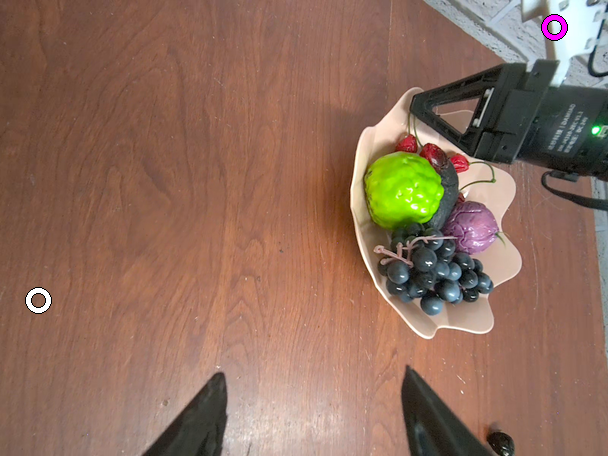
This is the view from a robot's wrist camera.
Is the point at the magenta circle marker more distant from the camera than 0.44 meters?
No
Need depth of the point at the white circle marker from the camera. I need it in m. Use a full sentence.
The camera is separated from the point at the white circle marker by 0.194 meters.
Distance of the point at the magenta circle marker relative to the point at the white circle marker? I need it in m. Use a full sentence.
The 3D distance between the point at the white circle marker and the point at the magenta circle marker comes to 0.436 meters.
